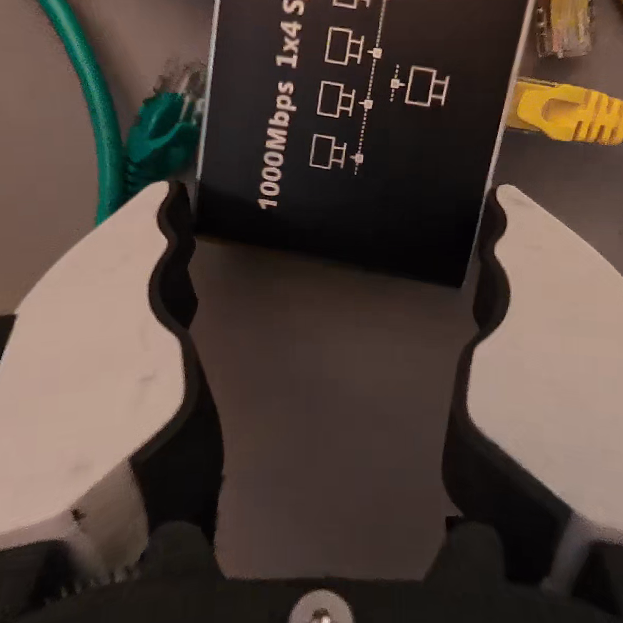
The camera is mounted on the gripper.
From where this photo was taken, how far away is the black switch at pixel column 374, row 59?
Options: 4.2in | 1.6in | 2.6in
4.2in
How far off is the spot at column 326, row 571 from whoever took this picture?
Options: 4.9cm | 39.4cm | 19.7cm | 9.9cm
19.7cm
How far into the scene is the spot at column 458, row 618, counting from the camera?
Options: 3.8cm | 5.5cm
5.5cm
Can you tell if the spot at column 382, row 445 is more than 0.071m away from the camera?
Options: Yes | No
Yes
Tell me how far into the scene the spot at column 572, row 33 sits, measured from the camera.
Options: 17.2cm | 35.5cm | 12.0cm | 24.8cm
12.0cm
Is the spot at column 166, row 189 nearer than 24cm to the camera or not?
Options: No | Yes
Yes
